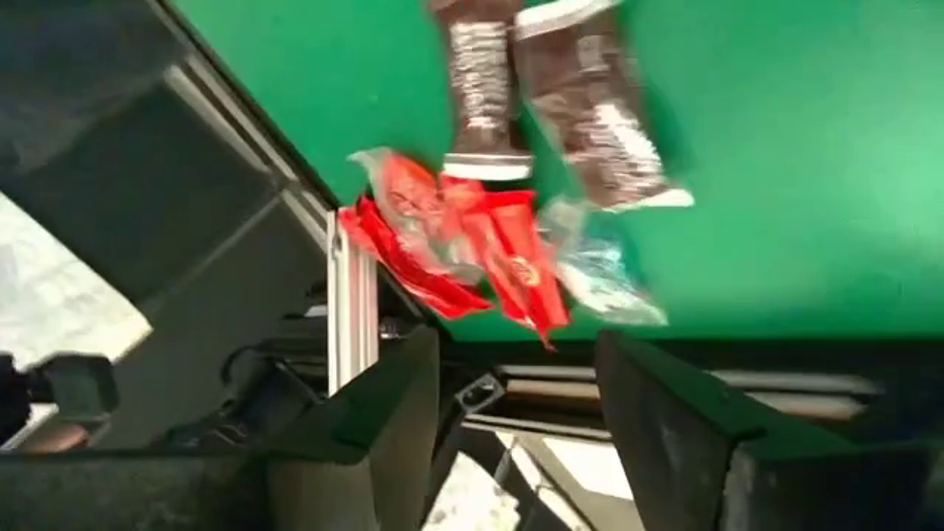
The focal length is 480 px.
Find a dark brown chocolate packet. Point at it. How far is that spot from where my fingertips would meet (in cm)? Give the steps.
Where the fingertips would meet: at (526, 348), depth ≈ 10.9 cm
Dark brown chocolate packet: at (575, 75), depth ≈ 13.3 cm
Forward = object depth − fingertip depth = 13.3 − 10.9 = 2.4 cm
Right of the fingertips ≈ 1.6 cm
Down from the fingertips ≈ -7.2 cm
Straight-line distance = √(forward² + right² + down²) = √(2.4² + 1.6² + (-7.2)²) = 7.8 cm
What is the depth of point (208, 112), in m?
0.24
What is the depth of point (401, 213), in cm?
20.9
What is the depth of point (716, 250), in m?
0.16
